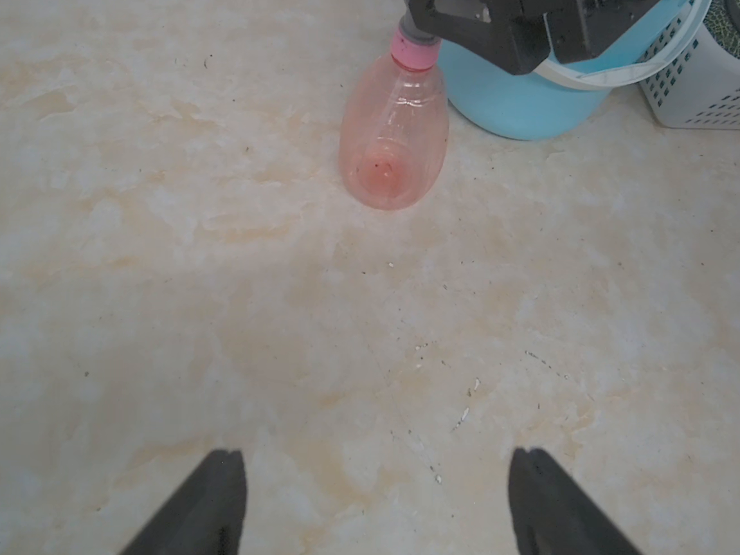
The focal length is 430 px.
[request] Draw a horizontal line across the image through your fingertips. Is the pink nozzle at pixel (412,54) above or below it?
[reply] above
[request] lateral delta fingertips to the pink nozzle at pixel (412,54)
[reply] right by 2.8 cm
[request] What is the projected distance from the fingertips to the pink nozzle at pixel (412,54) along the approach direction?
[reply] 19.8 cm
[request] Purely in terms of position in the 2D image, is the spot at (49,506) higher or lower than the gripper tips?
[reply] lower
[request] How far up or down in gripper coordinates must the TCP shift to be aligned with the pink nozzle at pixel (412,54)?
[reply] up by 5.3 cm
